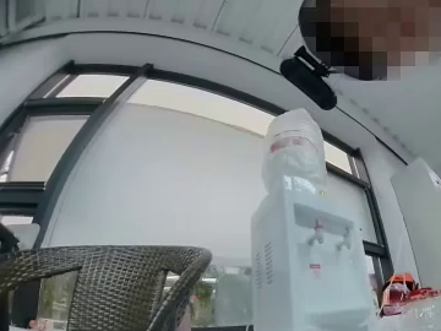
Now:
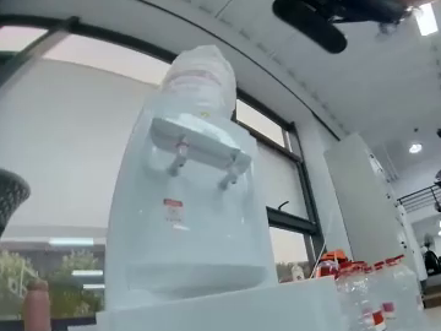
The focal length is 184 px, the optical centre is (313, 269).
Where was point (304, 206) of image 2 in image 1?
[373, 230]
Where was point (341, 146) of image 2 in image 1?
[406, 172]
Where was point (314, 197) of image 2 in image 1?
[382, 222]
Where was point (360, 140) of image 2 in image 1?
[425, 165]
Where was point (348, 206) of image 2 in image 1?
[415, 231]
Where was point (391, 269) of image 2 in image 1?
out of view
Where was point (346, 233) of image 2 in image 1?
[413, 258]
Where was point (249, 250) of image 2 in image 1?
[358, 294]
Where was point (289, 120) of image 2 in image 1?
[354, 146]
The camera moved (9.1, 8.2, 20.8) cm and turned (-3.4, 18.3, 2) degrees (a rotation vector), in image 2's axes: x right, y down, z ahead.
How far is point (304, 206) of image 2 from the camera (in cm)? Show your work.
Match in image 1: (373, 230)
Lens distortion: small
Without the rotation = (373, 230) rotated by (3.4, -18.3, -2) degrees = (311, 220)
Parallax in y = 220 - 206 = 14 px
Pixels from centre = 220 - 269 = -49 px
Depth = (focal length * move down - pixels from centre * move ahead) / parallax = (184 * 8.2 - (-49) * 20.8) / 14 = (1508.8 - (-1019.2)) / 14 = 2528 / 14 = 180.6 cm
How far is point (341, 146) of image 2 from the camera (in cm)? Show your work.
Match in image 1: (406, 172)
Lens distortion: too large to triangulate
Depth ~ 167.0 cm
